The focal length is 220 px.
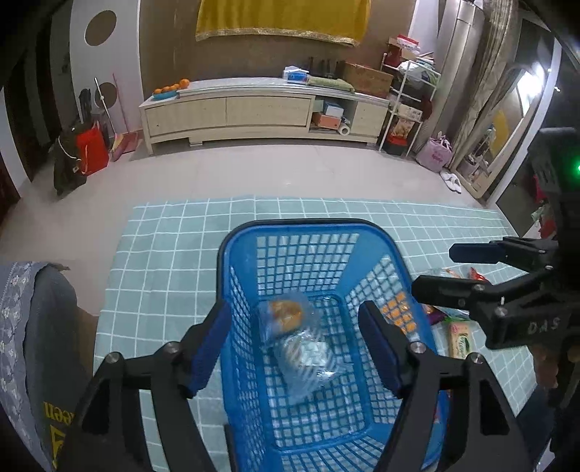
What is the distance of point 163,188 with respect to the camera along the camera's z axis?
1032mm

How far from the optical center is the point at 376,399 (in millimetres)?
206

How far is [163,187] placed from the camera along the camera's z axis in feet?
3.40

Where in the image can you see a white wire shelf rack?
[410, 105]

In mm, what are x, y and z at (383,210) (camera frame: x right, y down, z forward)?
(191, -71, 446)

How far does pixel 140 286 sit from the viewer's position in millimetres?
272

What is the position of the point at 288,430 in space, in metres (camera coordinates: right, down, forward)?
(-0.006, 0.217, 0.191)

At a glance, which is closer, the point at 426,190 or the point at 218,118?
the point at 218,118

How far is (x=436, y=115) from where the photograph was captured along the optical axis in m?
1.29

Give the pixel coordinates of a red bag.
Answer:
(92,149)

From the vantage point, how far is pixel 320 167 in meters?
1.29

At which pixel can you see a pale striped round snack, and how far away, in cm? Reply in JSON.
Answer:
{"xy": [307, 357], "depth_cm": 21.9}

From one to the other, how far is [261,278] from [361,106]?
1516 mm

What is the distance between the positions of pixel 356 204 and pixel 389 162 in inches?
51.52

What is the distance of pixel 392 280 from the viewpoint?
0.700 ft

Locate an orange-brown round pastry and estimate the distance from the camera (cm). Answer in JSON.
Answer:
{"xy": [284, 314], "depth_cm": 24.8}

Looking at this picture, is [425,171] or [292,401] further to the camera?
[425,171]

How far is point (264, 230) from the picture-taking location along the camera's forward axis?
0.21 metres

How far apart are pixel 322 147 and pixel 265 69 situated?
74.6 centimetres

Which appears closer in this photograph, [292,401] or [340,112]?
[292,401]

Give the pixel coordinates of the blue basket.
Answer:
(239, 290)

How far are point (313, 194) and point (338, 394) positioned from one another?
1.00 meters

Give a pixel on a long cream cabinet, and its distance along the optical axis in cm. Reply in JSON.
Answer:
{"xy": [232, 112], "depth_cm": 116.9}
